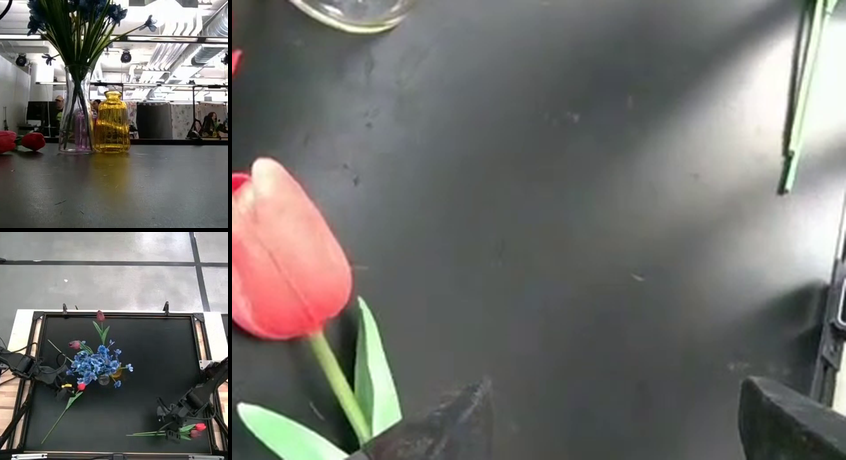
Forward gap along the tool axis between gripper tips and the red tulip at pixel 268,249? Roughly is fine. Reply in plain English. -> 6 cm ahead.
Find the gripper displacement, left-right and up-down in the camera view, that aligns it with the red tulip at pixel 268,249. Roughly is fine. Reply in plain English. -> Correction is 9 cm to the left and 2 cm up.
